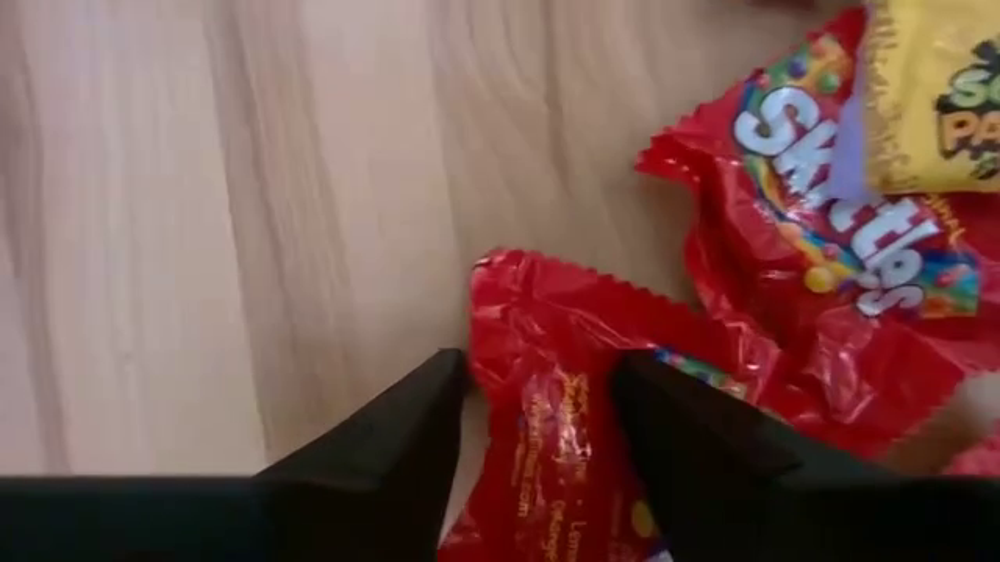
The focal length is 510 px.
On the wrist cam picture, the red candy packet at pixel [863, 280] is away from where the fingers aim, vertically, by 3 cm up.
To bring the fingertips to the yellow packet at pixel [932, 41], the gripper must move 5 cm to the right, 6 cm up and 1 cm back.
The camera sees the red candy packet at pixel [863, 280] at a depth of 8 cm.
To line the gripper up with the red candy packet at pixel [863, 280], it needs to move 5 cm to the right.
